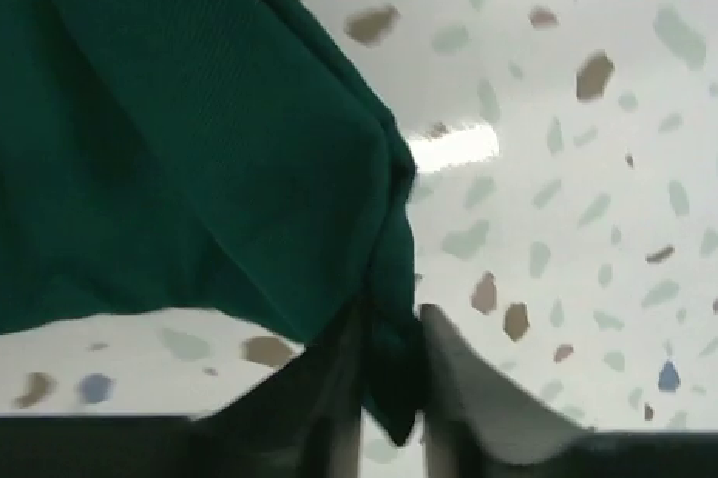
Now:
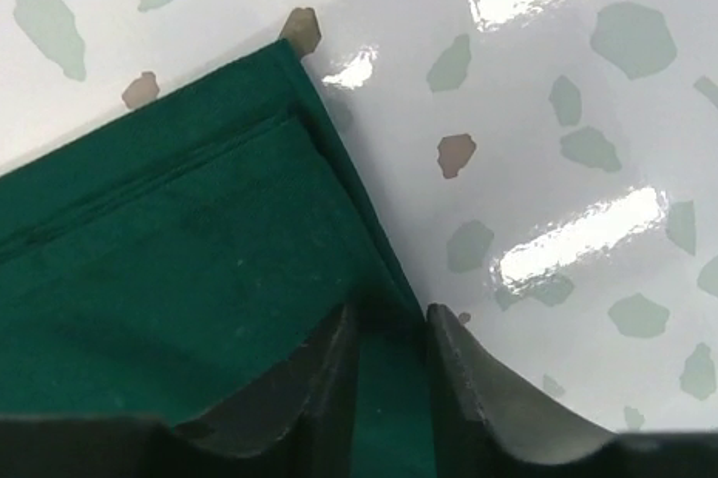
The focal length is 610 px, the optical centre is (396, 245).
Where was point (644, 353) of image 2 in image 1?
out of view
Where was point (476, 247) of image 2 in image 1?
out of view
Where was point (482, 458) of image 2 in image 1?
on the gripper
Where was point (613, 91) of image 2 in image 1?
out of view
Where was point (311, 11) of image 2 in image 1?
out of view
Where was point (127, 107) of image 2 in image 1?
out of view
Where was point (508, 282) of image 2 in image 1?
out of view
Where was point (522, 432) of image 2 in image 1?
on the gripper
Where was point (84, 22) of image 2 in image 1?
out of view
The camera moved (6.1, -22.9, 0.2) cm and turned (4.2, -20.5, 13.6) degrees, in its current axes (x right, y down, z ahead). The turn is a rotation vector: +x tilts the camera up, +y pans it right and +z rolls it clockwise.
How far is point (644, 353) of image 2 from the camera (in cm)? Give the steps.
In image 1: out of view, so can't triangulate
Estimated depth ≈ 16.0 cm
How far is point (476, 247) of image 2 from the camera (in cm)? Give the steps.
In image 1: out of view, so can't triangulate
Estimated depth ≈ 15.1 cm
